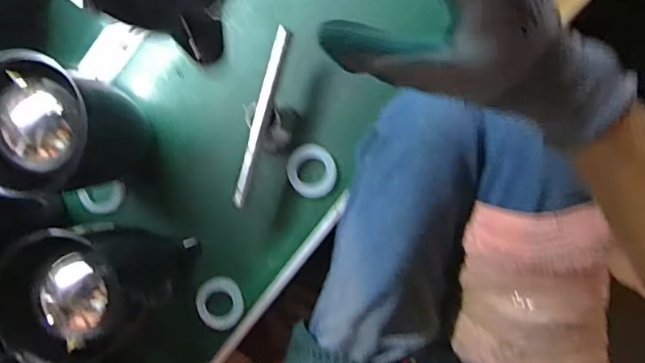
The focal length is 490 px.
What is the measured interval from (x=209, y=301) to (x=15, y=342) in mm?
212

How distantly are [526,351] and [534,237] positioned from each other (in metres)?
0.122

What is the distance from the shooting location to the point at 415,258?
19.23 inches

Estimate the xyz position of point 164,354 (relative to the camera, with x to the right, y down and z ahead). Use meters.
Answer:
(-0.196, 0.216, 0.607)

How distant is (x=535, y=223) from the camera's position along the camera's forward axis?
44.4cm

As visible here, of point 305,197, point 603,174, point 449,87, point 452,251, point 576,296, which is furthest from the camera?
point 305,197

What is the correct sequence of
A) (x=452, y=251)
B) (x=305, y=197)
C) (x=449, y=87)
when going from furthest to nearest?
(x=305, y=197), (x=452, y=251), (x=449, y=87)

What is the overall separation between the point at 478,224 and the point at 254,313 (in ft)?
0.980

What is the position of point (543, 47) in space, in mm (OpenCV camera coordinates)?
(109, -66, 240)

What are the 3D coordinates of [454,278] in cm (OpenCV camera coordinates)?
(14.4, 10.6, 53.1)

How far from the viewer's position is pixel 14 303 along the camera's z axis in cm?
45.8

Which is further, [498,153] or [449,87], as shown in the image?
[498,153]

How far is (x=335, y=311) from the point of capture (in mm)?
537

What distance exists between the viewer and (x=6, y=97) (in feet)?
1.507

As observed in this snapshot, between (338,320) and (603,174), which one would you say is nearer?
(603,174)

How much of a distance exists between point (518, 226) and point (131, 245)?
0.403 m

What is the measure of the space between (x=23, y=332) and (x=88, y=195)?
0.212 meters

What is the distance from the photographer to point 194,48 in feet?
1.208

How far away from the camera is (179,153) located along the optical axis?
61.7cm

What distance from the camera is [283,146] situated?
0.594 m

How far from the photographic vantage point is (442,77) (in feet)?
0.822

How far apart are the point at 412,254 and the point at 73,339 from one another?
335mm

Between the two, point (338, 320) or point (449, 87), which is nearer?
point (449, 87)
